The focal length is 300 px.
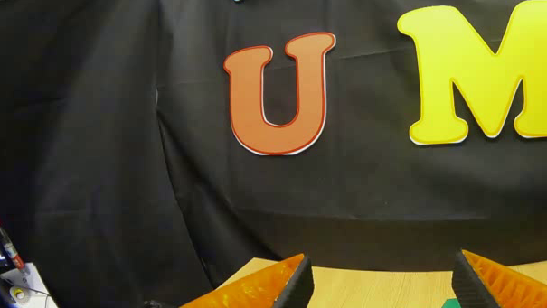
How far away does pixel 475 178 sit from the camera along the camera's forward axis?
43.7 centimetres

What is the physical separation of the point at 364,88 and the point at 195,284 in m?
0.85

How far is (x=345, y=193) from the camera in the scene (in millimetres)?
593

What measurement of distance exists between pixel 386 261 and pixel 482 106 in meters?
0.45

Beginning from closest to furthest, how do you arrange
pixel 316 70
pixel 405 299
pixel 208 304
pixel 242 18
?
pixel 208 304 < pixel 405 299 < pixel 316 70 < pixel 242 18

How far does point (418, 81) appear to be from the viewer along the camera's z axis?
483 mm

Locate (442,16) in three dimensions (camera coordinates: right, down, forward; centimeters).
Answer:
(30.4, -31.1, 43.0)

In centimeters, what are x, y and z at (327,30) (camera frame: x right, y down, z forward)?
(10.2, -31.2, 58.5)

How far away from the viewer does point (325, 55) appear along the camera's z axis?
0.59 meters

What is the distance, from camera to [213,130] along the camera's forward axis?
2.573ft

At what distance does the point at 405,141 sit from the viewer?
0.51 m

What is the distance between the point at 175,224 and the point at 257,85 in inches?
21.50

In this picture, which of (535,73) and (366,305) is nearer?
(535,73)

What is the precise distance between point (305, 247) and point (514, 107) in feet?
1.96

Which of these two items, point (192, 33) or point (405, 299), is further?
point (192, 33)

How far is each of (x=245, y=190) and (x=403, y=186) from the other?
401 millimetres

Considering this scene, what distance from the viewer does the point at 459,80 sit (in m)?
0.43

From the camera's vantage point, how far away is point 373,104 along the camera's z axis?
0.54 metres

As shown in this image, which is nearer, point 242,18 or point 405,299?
point 405,299

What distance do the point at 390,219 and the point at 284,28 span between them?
1.846 feet

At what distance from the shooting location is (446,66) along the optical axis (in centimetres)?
44.3

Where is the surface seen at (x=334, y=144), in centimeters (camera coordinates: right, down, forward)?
(12.9, -2.4, 59.6)

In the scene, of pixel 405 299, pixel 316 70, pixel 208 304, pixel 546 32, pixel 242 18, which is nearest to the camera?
pixel 208 304
